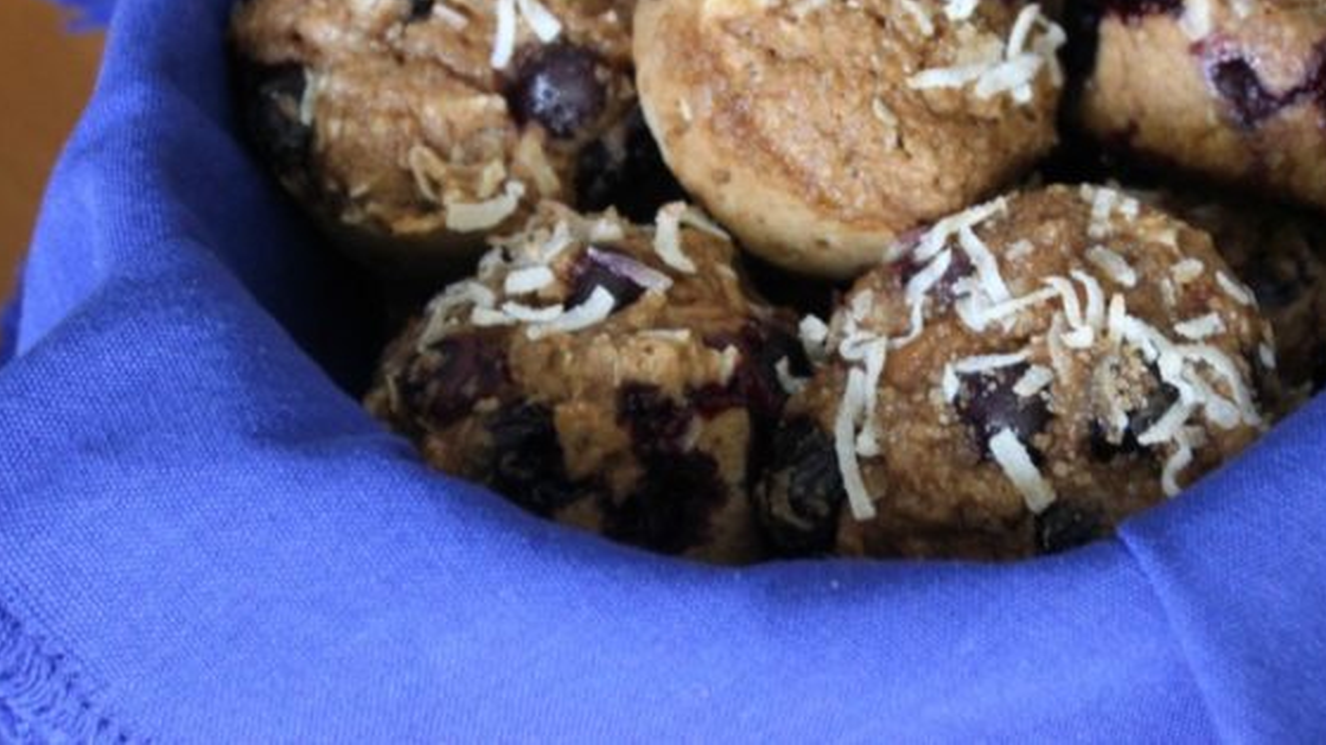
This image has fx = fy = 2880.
depth of the muffin with coconut topping at 1018,385
In mm, please. Roughly 372 millimeters.
Where along the depth axis is the coconut flake at 848,447, counting from the camera, in mm? Roughly 373 millimeters.
What's the depth to the point at 1282,482, in mm? Roughly 342 millimeters.
